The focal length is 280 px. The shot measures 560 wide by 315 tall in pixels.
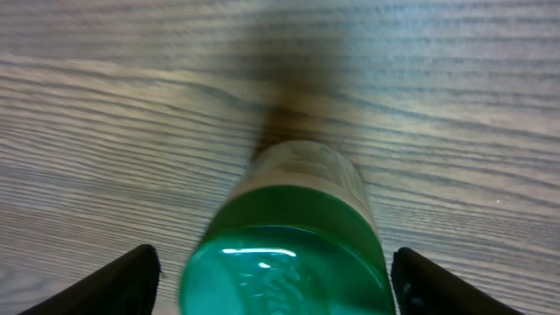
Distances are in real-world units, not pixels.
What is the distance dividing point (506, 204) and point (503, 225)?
13 millimetres

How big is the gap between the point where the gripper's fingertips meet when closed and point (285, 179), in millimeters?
27

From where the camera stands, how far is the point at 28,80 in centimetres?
16.6

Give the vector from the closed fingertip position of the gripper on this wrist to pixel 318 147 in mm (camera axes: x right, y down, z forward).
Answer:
(21, -39, 51)

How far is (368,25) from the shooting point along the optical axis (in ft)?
0.43

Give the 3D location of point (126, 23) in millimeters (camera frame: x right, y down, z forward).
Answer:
(-79, -70, 147)

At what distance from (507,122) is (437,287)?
0.11m

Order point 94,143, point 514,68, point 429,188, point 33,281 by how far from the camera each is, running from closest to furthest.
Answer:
point 514,68 < point 429,188 < point 94,143 < point 33,281

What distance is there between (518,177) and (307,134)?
0.11m

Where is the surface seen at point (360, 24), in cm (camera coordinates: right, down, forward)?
(3.9, -6.1, 13.1)

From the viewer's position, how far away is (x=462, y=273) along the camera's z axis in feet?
0.54

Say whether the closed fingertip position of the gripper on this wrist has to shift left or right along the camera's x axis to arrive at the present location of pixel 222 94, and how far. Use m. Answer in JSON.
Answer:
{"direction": "left", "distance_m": 0.029}

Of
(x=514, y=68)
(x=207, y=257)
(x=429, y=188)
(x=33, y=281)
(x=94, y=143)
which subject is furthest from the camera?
(x=33, y=281)

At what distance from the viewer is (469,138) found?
0.14 metres

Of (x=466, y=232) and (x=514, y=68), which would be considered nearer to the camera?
(x=514, y=68)

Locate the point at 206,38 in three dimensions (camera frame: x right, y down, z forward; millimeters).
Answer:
(-36, -60, 144)

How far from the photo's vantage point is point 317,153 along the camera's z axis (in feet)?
0.45

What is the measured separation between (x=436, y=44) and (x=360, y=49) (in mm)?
34

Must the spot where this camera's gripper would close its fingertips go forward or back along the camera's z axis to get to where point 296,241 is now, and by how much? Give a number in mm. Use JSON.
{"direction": "back", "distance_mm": 21}

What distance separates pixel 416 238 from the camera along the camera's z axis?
160 mm

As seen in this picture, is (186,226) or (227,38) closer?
(227,38)

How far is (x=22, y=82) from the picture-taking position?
0.549 feet

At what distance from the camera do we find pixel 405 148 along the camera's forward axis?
5.74 inches

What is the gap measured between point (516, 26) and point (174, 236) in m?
0.21

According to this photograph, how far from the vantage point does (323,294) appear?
2.99 inches

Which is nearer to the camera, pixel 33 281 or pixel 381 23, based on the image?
pixel 381 23
